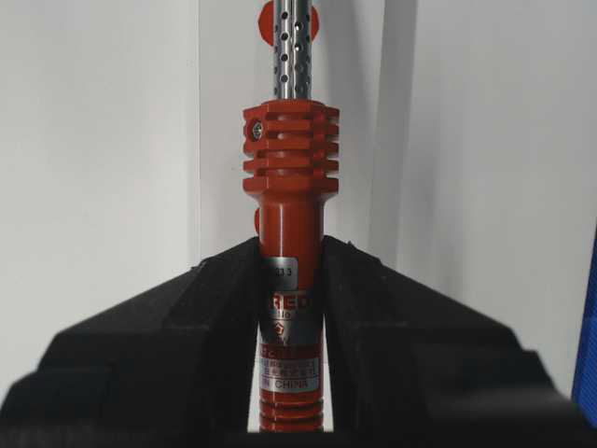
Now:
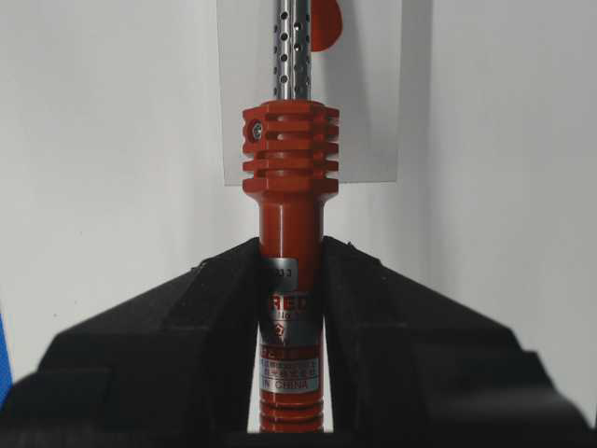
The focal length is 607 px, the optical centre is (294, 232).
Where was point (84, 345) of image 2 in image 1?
on the gripper
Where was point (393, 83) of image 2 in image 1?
hidden
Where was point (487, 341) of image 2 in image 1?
on the gripper
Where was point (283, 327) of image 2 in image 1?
moved
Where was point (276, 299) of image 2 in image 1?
moved
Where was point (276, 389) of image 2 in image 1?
moved
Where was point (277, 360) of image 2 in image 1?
moved
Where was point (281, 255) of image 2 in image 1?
moved
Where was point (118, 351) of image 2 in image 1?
on the gripper
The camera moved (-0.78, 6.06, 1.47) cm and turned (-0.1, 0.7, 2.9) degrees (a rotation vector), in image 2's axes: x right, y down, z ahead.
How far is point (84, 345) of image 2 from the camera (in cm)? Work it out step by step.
Same point in image 1: it moves with the camera, so can't triangulate
Estimated depth ≈ 7.8 cm
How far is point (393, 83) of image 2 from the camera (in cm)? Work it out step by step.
Same point in image 1: hidden, so can't triangulate
Estimated depth ≈ 19.0 cm
